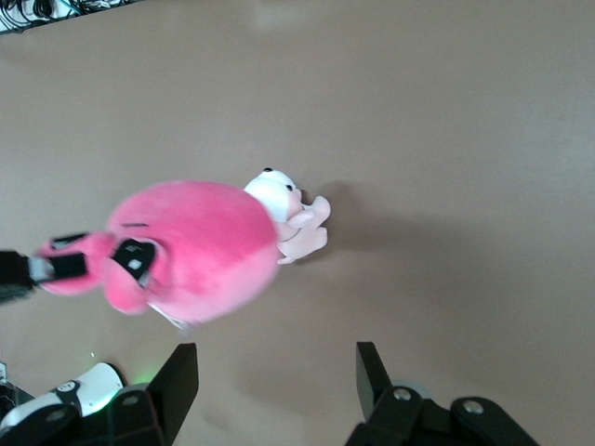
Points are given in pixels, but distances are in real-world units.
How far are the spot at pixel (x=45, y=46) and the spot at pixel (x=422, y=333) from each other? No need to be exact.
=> ~125 cm
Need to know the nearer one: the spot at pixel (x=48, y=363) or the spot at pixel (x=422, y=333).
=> The spot at pixel (x=422, y=333) is in front.
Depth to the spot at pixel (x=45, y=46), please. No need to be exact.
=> Its depth is about 103 cm.
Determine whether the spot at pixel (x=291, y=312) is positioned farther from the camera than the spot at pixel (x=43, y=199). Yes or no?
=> no
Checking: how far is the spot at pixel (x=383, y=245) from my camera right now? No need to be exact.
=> About 61 cm.
